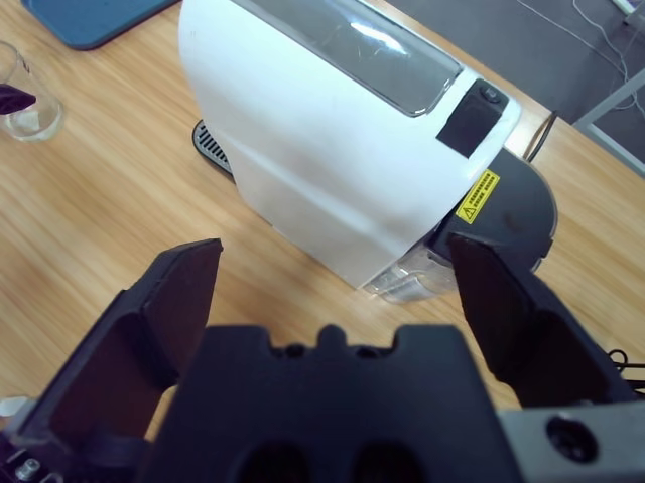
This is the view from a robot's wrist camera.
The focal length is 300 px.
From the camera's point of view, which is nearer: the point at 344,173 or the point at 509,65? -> the point at 344,173
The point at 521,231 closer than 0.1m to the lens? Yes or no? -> no
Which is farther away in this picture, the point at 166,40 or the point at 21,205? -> the point at 166,40
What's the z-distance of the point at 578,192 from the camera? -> 0.431m
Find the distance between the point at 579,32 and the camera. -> 1.737m
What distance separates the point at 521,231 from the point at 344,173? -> 0.126m
